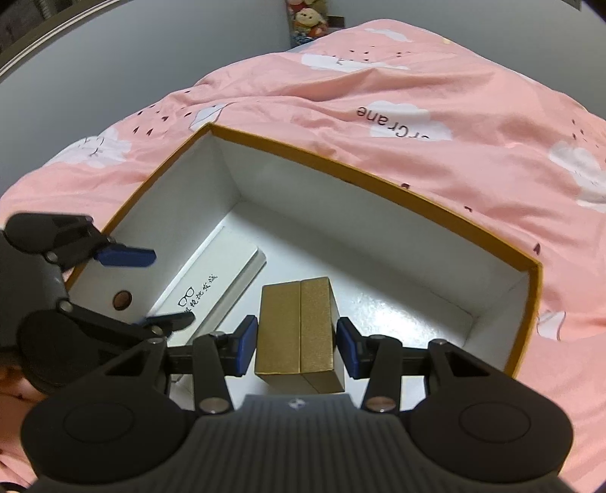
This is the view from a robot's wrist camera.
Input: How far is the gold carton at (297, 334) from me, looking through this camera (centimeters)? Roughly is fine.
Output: ~14cm
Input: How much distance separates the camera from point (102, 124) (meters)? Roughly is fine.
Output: ~1.02m
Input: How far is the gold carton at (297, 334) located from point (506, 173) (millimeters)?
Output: ~343mm
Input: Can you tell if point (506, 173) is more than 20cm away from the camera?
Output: yep
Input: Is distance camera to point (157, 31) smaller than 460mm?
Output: nope
